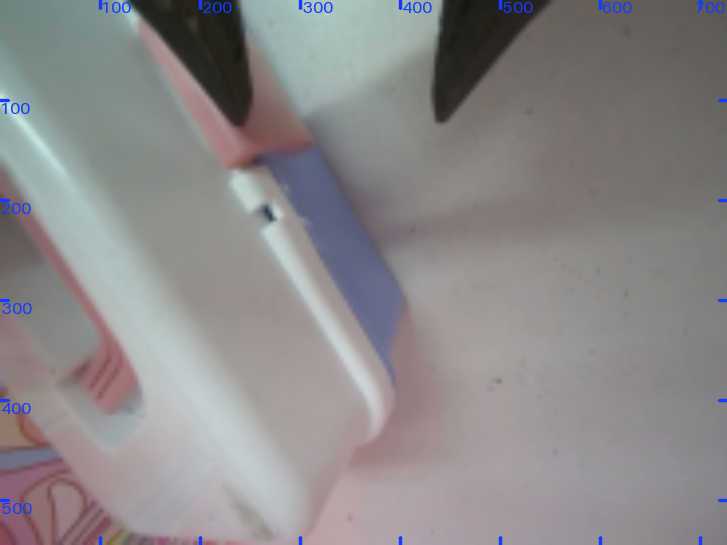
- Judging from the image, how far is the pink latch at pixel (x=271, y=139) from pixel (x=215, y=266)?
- 4.8cm
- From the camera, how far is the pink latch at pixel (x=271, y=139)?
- 10.2cm
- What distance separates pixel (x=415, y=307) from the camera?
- 19.0cm
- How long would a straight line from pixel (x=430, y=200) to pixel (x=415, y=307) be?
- 6.1cm
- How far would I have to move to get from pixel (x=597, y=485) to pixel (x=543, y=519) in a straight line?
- 4.8cm
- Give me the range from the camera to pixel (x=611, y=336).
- 16.2cm
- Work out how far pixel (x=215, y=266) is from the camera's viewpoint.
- 7.8cm
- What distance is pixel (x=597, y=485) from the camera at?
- 19.5cm
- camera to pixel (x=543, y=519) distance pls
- 21.8cm
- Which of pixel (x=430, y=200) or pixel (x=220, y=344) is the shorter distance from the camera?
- Pixel (x=220, y=344)
